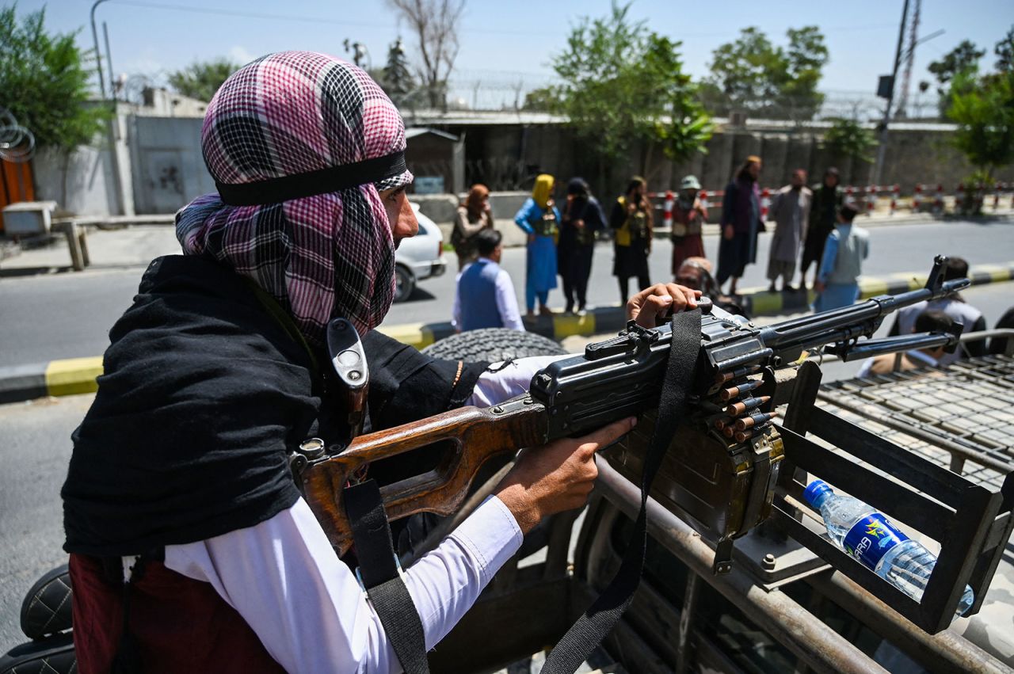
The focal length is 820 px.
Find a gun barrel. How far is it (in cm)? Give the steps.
Location: (849, 319)
Endpoints: (766, 344), (970, 283)
Apparent span = √((970 - 766)² + (344 - 283)²) = 213 px
Physical span ≈ 33.5 cm
Depth = focal length · physical span / apparent span = 820 · 33.5 / 213 = 129.0 cm
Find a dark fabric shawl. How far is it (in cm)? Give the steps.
Location: (213, 413)
Endpoints: (64, 484), (484, 365)
Apparent span = √((484 - 64)² + (484 - 365)²) = 437 px
Physical span ≈ 43.7 cm
Depth = focal length · physical span / apparent span = 820 · 43.7 / 437 = 82.0 cm
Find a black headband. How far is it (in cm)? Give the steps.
Location: (312, 180)
Endpoints: (223, 199), (404, 164)
Apparent span = √((404 - 223)² + (199 - 164)²) = 184 px
Physical span ≈ 20.7 cm
Depth = focal length · physical span / apparent span = 820 · 20.7 / 184 = 92.2 cm
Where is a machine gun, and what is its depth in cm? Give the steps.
Location: (619, 388)
Endpoints: (305, 489), (954, 343)
Apparent span = √((954 - 305)² + (489 - 343)²) = 665 px
Physical span ≈ 87.2 cm
Depth = focal length · physical span / apparent span = 820 · 87.2 / 665 = 107.5 cm
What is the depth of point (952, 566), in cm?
93.7
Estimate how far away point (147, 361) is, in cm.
81.0
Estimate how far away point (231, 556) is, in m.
0.813
